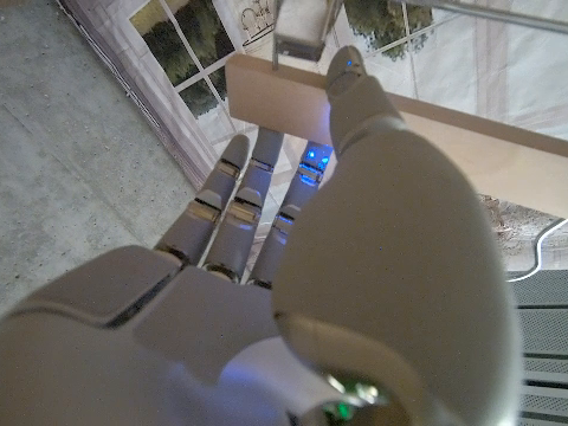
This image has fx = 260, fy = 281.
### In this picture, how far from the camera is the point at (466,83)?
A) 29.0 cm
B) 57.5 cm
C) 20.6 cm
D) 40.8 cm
D

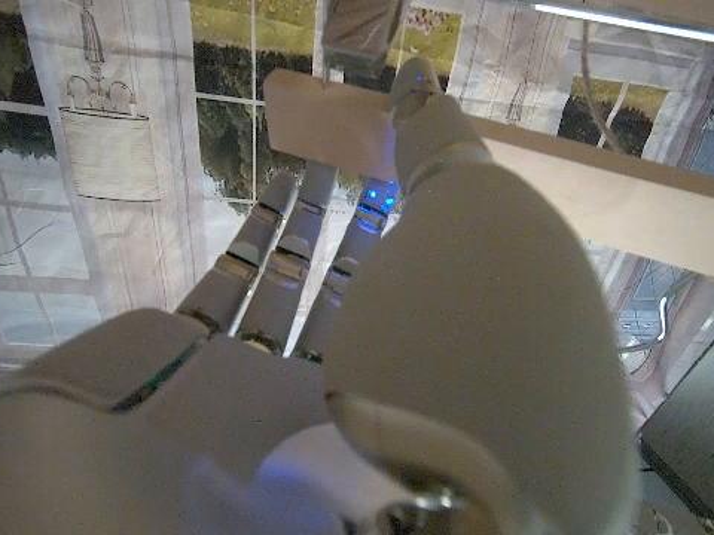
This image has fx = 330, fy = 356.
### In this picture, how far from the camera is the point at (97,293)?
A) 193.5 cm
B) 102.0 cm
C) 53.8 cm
C

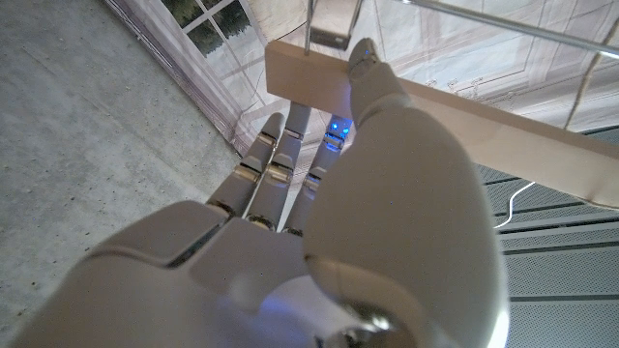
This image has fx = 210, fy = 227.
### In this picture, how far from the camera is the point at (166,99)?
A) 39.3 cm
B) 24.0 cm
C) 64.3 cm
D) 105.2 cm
C

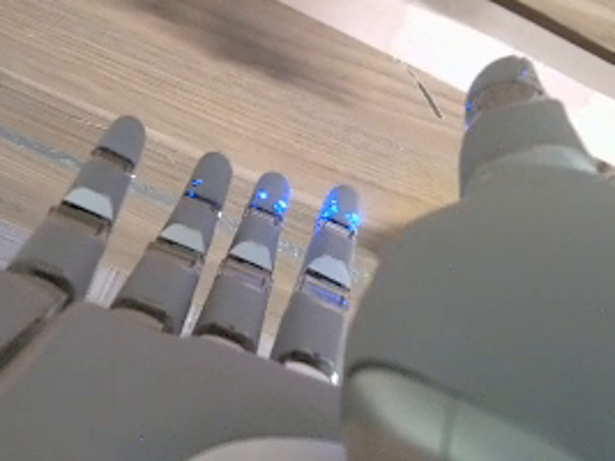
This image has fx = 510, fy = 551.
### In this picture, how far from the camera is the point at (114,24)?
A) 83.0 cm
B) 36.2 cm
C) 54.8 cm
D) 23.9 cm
D

